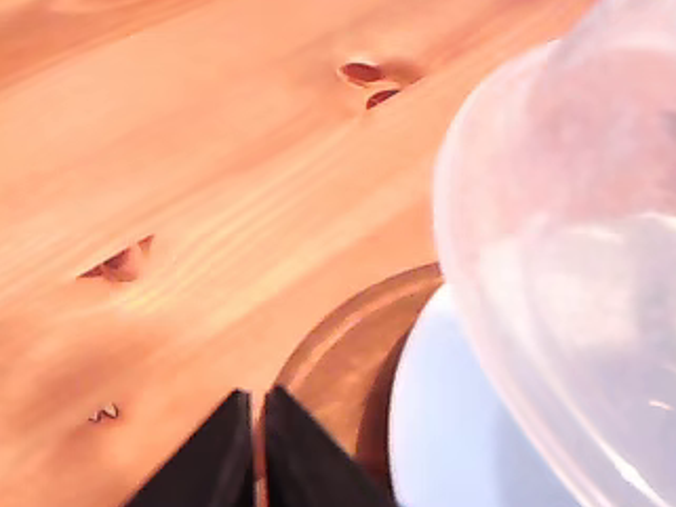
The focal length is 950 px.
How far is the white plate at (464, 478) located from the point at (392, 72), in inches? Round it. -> Approximately 8 in.
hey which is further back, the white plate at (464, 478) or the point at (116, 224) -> The point at (116, 224) is deeper.
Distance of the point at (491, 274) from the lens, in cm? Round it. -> Depth: 23 cm.
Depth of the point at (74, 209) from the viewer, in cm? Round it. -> Approximately 34 cm.
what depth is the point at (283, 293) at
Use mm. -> 326 mm.
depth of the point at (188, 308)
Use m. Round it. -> Looks like 0.32 m.
